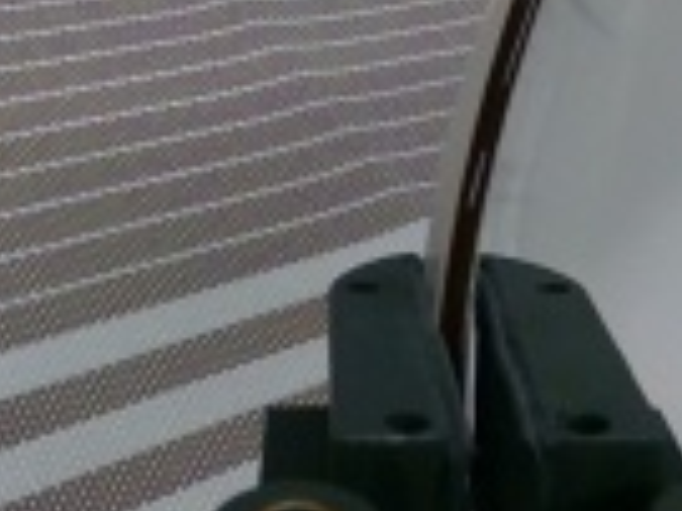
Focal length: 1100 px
Query: Tell me if the spot at [391, 321] is nearer to the camera than 7 centimetres. Yes or no?
Result: no
Query: Give me the direct distance from the spot at [93, 113] to the spot at [563, 290]. (in centimetres) No need to be exact. Just the number.
Result: 21
Query: Please compute the straight-line distance between the spot at [108, 139] and the spot at [351, 98]. (in centimetres) No need to be exact. Just the number.
Result: 8
Query: distance the spot at [53, 78] and the spot at [543, 58]
(in centimetres) No need to be exact. Just the number.
Result: 21
Query: Which one is more distant from the lens: the spot at [108, 139] or the spot at [563, 290]?
Result: spot at [108, 139]
Query: Estimate the camera's range to the spot at [93, 113]. (in centimetres) No need to be exact. Just the number.
Result: 30
Query: depth of the spot at [543, 58]
(in centimetres) No need to be exact. Just the number.
Result: 13
